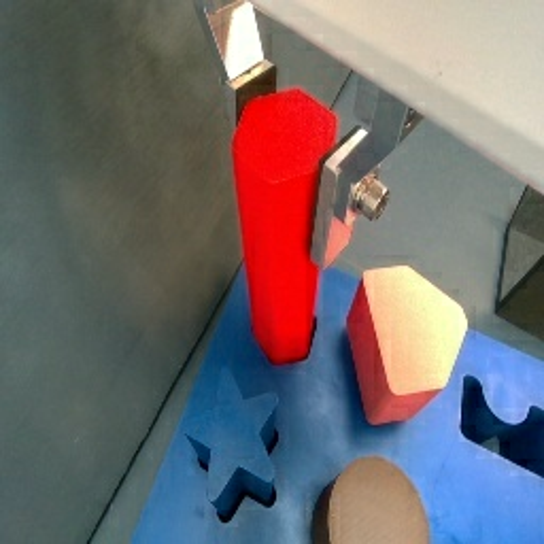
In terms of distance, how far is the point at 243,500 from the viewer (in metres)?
0.18

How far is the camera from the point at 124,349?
0.22 meters

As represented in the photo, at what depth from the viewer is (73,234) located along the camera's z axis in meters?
0.20

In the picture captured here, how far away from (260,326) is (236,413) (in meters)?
0.05

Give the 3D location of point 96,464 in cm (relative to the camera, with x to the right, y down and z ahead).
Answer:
(-10.8, 9.1, 21.1)

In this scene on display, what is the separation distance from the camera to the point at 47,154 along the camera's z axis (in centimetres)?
19.6

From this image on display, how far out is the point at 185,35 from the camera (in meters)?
0.26

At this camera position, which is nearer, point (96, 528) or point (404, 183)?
point (96, 528)

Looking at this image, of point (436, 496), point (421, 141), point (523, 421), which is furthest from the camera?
point (421, 141)

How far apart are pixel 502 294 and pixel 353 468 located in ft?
0.75

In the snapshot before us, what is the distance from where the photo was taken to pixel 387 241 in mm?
315

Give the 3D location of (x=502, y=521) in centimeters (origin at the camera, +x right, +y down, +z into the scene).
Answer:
(12.7, 9.9, 17.7)

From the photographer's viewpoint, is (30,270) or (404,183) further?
(404,183)

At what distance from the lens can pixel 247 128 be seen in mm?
126

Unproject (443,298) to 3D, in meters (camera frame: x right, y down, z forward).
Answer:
(0.093, 0.010, 0.174)

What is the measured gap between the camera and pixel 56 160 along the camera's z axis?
19.9 cm

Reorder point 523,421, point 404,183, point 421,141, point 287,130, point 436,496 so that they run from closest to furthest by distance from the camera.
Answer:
point 287,130, point 436,496, point 523,421, point 404,183, point 421,141

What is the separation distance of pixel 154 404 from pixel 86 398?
4.6 cm

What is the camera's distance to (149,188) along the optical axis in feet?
0.78

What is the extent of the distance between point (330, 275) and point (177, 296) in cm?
11.4

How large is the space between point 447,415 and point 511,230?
0.20 meters

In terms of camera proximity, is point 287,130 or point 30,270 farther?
point 30,270

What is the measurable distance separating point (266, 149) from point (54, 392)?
170 millimetres
